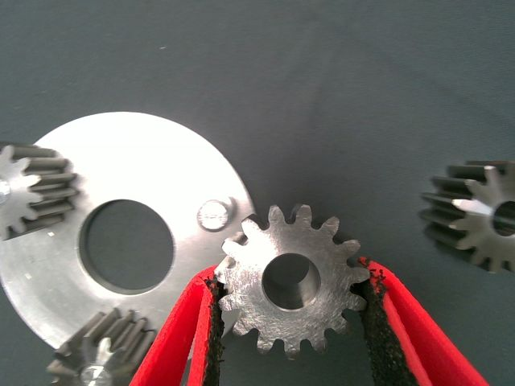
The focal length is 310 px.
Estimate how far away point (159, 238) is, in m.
0.167
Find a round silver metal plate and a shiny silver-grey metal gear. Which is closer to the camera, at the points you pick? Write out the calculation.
Round silver metal plate: pixel (143, 158), depth ≈ 15.7 cm
Shiny silver-grey metal gear: pixel (294, 311), depth ≈ 8.1 cm
Compare the depths: 8.1 < 15.7
Closer to the camera: shiny silver-grey metal gear
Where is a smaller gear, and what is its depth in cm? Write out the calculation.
Location: (36, 190)
Edges: (38, 147), (38, 228)
Apparent size = 228 − 147 = 81 px
Physical size ≈ 3.9 cm
Depth = focal length × physical size ÷ apparent size = 310 × 3.9 ÷ 81 = 14.9 cm
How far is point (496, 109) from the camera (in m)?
0.162
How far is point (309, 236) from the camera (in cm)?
8.1
